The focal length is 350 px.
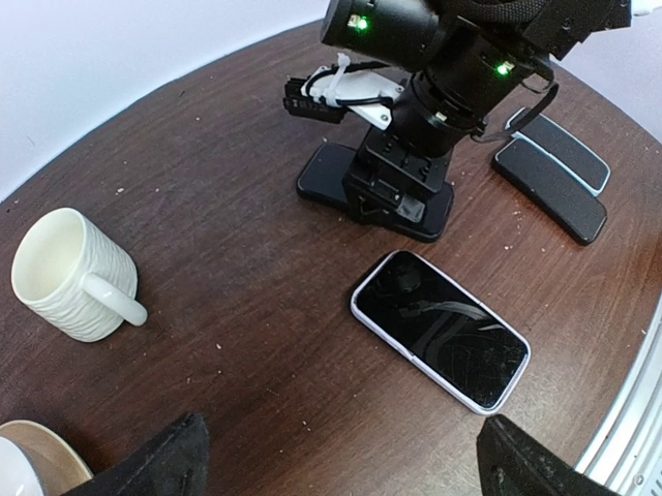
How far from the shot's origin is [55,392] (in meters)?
0.240

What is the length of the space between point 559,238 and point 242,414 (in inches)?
13.81

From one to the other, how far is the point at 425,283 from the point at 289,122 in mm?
257

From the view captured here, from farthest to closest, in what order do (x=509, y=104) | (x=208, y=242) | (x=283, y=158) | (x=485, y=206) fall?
(x=509, y=104) > (x=283, y=158) > (x=485, y=206) > (x=208, y=242)

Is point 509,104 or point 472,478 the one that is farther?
point 509,104

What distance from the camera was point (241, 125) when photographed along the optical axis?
15.69 inches

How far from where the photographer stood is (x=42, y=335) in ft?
0.872

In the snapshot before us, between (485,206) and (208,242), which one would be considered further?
(485,206)

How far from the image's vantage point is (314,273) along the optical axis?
0.995 feet

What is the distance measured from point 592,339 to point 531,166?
0.204m

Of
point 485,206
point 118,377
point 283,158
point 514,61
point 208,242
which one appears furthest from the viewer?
point 283,158

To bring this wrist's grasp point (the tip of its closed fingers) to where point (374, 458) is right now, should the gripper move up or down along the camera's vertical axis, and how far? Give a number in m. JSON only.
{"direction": "down", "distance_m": 0.097}

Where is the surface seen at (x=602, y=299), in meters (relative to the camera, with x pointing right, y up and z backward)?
(0.272, -0.042, -0.288)

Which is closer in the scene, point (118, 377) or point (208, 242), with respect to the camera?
point (118, 377)

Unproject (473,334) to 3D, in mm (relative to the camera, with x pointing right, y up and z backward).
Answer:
(108, -62, -264)

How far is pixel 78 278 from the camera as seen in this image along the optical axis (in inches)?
8.42

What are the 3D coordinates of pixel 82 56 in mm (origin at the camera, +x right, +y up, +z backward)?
(-373, 292, -349)

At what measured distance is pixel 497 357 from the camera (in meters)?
0.256

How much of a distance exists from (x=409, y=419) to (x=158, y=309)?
0.235 metres

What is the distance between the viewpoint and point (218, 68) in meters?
0.472

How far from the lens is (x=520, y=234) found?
1.063 ft

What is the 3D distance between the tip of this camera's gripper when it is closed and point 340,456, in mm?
167

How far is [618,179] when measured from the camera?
1.214 feet

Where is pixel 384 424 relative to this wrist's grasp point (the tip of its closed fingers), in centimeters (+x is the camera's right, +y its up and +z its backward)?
(3.3, -7.3, -15.0)

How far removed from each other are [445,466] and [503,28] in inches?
11.59

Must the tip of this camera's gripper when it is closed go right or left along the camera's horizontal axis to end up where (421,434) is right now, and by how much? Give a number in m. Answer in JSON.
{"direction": "right", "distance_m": 0.061}

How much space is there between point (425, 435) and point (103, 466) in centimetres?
27.2
